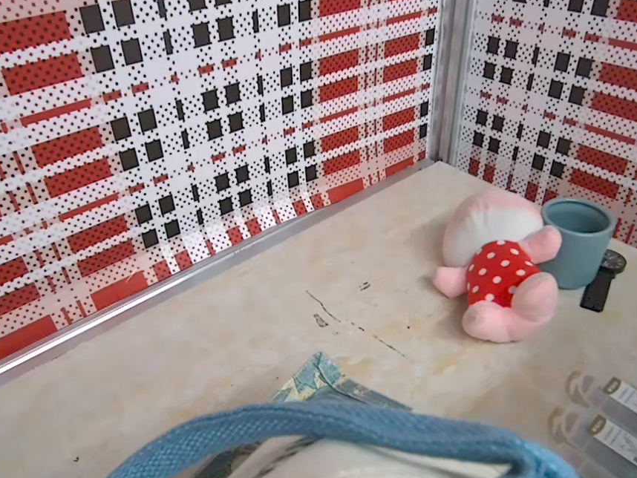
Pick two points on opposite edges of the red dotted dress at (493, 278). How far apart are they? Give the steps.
Actual size ≈ 7.2 cm
Edges: (473, 303), (521, 246)
Size in pixels = sqrt((521 - 473)^2 + (303 - 246)^2) = 75 px
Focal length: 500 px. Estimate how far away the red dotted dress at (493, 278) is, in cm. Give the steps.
Distance from the camera = focal length * actual size / size in pixels = 500 * 7.2 / 75 = 48.0 cm
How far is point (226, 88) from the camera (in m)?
0.59
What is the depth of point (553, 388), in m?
0.48
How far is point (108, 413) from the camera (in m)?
0.48
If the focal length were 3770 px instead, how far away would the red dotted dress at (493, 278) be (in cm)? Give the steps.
Distance from the camera = focal length * actual size / size in pixels = 3770 * 7.2 / 75 = 361.9 cm
